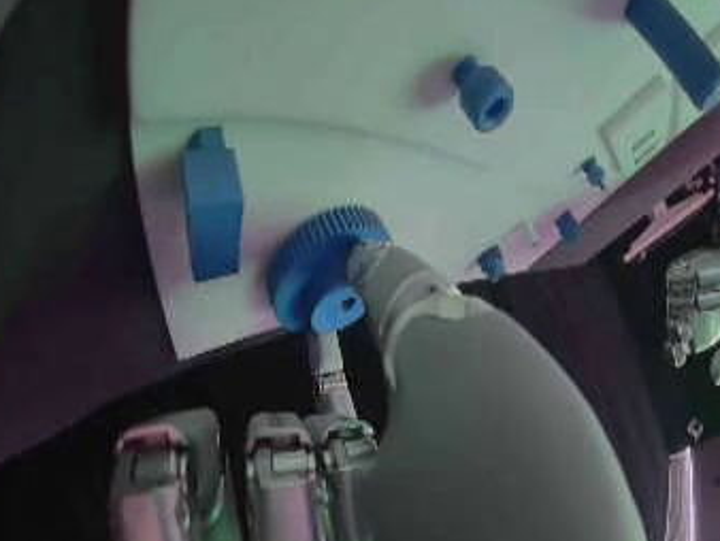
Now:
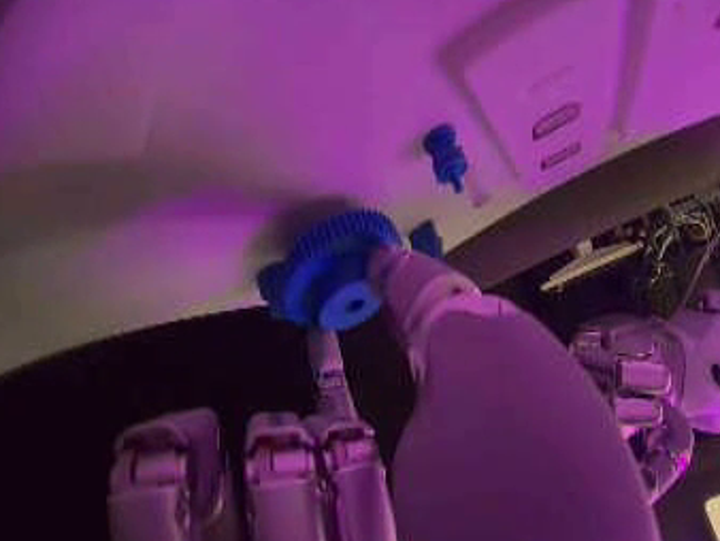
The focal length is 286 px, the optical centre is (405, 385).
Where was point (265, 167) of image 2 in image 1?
[525, 185]
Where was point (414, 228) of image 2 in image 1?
[559, 216]
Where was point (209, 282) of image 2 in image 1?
[458, 257]
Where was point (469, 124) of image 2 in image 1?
[602, 153]
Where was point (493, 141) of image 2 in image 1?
[610, 157]
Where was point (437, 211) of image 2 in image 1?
[574, 203]
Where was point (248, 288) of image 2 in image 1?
[469, 265]
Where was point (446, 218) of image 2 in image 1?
[576, 206]
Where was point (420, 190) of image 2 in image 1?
[571, 191]
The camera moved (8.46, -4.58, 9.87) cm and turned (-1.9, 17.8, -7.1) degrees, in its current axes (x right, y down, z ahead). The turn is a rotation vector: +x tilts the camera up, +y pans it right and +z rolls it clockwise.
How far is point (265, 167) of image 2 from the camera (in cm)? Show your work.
Match in image 1: (525, 185)
Lens distortion: too large to triangulate
Depth ≈ 7.6 cm
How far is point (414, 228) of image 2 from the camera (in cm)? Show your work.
Match in image 1: (559, 216)
Lens distortion: too large to triangulate
Depth ≈ 18.4 cm
